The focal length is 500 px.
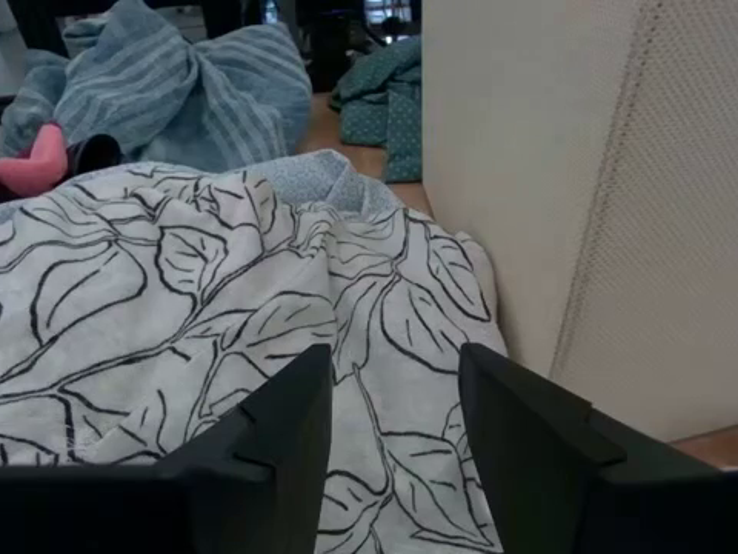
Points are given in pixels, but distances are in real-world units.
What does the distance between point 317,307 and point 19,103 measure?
0.45 meters

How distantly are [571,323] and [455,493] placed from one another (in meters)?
0.07

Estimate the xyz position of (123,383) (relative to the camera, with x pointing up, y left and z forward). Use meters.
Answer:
(-0.034, 0.077, 0.154)

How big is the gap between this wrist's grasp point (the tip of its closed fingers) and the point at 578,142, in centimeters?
8.8

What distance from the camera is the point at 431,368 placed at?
7.55 inches

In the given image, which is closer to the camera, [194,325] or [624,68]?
[624,68]

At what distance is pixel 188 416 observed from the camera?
0.15 m

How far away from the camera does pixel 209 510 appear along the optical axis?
3.8 cm

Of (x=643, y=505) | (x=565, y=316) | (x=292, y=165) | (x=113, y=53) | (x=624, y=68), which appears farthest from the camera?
(x=113, y=53)

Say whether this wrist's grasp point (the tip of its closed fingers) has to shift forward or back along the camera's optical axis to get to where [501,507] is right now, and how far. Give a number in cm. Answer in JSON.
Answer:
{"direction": "back", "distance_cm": 2.5}

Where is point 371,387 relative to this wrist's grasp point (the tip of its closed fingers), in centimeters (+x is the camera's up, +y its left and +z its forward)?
(-2.2, 0.5, 7.6)

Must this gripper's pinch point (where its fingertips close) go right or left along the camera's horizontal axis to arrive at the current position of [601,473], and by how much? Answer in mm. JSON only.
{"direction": "right", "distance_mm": 21}

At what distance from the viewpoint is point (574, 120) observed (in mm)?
152

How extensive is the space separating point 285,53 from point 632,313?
500mm

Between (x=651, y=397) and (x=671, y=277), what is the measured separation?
0.06 metres

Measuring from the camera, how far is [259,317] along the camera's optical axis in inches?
6.94

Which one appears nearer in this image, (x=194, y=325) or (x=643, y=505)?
(x=643, y=505)

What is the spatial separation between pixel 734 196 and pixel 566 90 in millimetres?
57

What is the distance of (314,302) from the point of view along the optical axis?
0.622 feet

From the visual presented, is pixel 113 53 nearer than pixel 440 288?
No

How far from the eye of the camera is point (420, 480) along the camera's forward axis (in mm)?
172

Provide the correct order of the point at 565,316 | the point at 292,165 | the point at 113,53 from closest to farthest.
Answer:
the point at 565,316, the point at 292,165, the point at 113,53

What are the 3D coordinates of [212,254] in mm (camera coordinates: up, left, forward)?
(9, 60, 190)

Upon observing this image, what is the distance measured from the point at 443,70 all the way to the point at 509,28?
0.405 feet

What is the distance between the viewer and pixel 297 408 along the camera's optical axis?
0.07 m

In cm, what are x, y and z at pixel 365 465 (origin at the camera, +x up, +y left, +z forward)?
(-6.5, 0.1, 17.2)

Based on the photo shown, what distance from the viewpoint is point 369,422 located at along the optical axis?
17.9 cm
